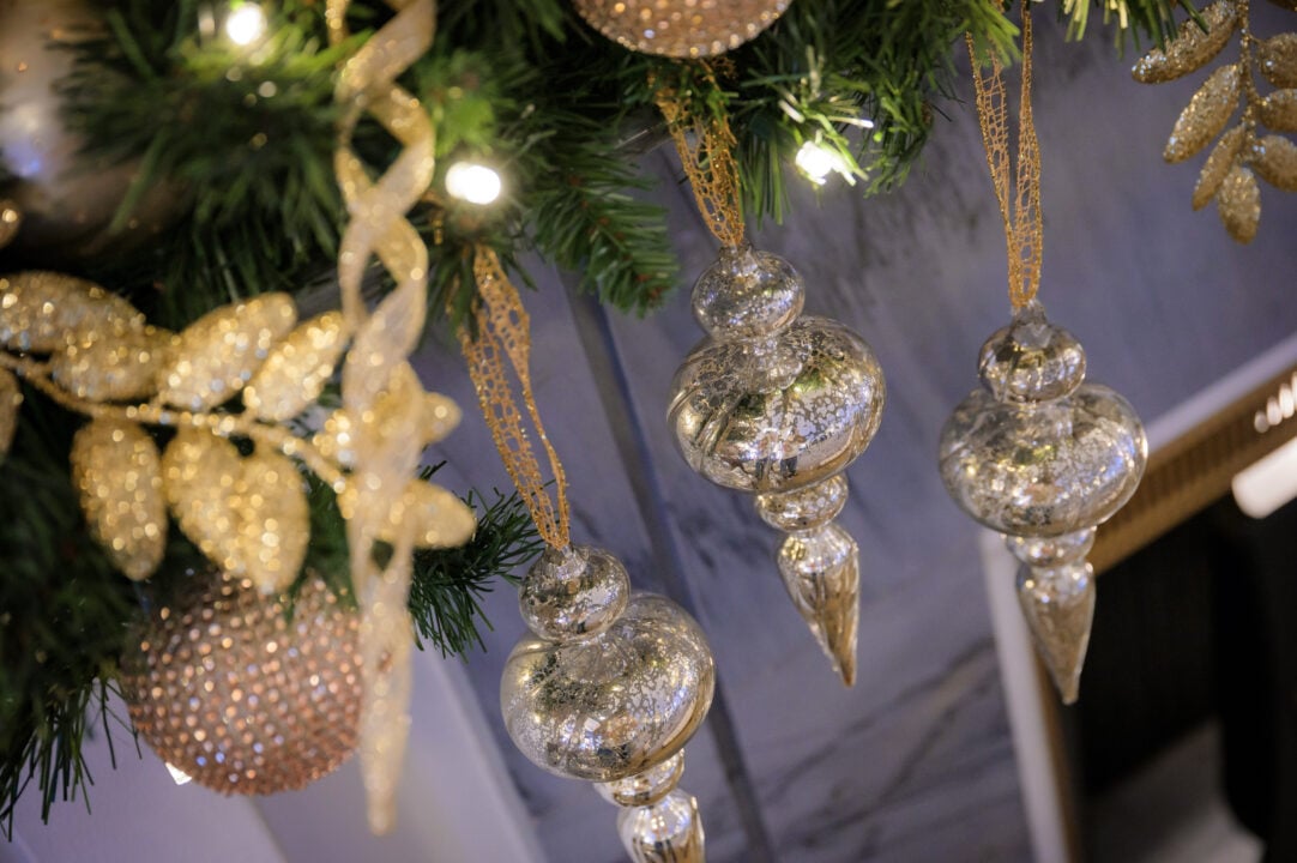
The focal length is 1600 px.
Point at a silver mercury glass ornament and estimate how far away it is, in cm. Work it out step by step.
Pixel: (780, 424)
Edges: (734, 249), (851, 681)
Size in the image = √((851 − 734)² + (681 − 249)²) = 448 px
Actual size ≈ 15.1 cm
Depth = focal length × actual size ÷ size in the image = 1600 × 15.1 ÷ 448 = 53.9 cm
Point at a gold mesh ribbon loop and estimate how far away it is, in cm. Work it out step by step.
Pixel: (501, 398)
Edges: (477, 248), (553, 547)
Size in the image = √((553 − 477)² + (547 − 248)²) = 309 px
Actual size ≈ 9.9 cm
Depth = focal length × actual size ÷ size in the image = 1600 × 9.9 ÷ 309 = 51.3 cm
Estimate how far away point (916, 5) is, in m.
0.487
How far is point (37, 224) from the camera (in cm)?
40.4
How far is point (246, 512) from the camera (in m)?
0.413
